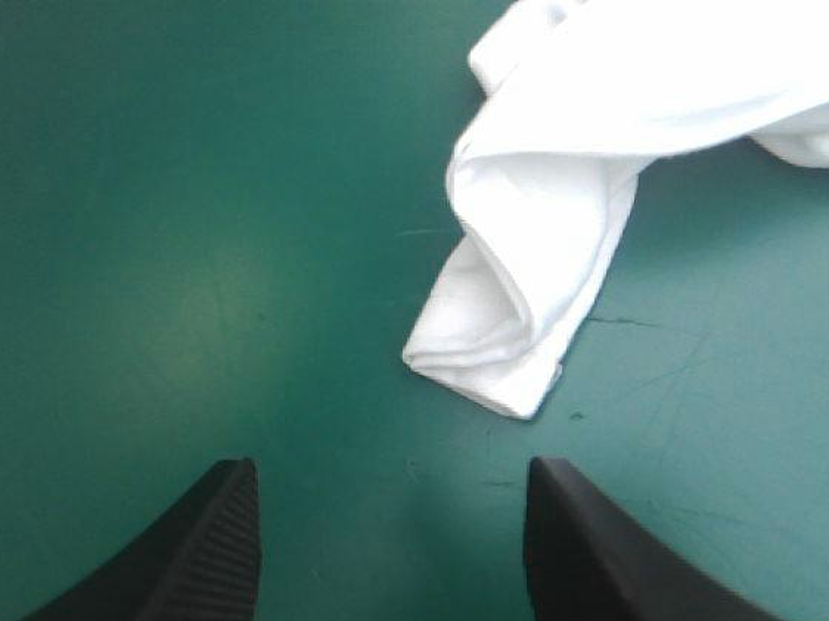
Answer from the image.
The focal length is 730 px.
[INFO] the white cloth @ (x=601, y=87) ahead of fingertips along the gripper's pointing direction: 6.0 cm
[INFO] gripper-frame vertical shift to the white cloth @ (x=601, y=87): Up: 6.4 cm
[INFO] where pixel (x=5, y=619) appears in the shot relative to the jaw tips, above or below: Below
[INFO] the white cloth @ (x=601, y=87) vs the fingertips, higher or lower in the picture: Higher
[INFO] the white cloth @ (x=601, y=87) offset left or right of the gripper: Right: 4.6 cm
